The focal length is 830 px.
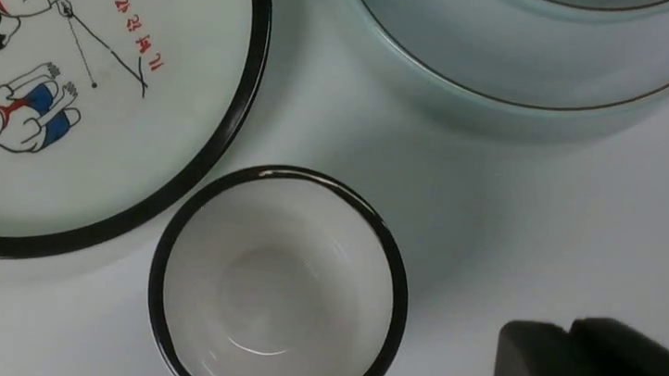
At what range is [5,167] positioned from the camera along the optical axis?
0.31m

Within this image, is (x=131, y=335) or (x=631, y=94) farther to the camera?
(x=631, y=94)

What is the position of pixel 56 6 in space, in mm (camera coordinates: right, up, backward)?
(-110, 72, -323)

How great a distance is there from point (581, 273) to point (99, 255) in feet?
0.61

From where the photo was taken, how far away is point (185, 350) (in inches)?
9.69

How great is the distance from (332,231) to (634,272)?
0.14 meters

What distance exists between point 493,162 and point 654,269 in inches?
2.89

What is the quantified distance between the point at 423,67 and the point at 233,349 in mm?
129

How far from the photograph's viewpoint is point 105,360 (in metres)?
0.31

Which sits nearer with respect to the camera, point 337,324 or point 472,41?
point 337,324

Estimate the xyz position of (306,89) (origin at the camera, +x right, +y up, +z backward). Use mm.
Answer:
(-11, 40, -338)

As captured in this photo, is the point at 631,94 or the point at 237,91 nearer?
the point at 237,91

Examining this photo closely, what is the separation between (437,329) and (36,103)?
0.18m

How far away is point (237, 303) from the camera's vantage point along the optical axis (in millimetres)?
313

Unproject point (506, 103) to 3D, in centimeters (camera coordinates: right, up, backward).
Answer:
(6.5, 3.3, -32.9)

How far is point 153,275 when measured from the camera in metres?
0.24

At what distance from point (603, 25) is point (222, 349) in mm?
198

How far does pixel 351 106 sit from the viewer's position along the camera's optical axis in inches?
13.34

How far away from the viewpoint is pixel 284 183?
25.4 cm

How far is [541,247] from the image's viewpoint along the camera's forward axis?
339mm

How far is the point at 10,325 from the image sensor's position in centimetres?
30.7
